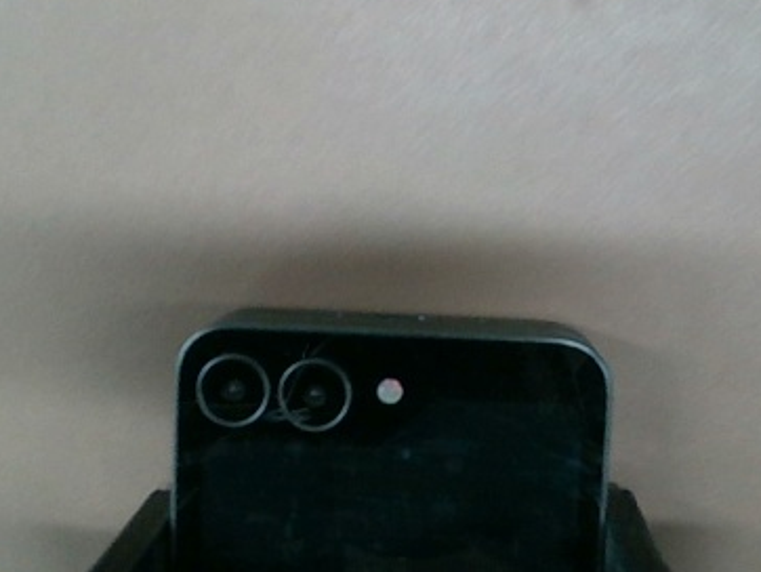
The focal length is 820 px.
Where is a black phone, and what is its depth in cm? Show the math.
Pixel: (389, 478)
Edges: (173, 508), (602, 513)
Size in pixels = √((602 - 173)² + (513 - 508)²) = 429 px
Physical size ≈ 6.9 cm
Depth = focal length · physical size / size in pixels = 820 · 6.9 / 429 = 13.2 cm
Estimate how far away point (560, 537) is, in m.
0.131
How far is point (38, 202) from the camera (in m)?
0.148
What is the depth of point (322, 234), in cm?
14.7
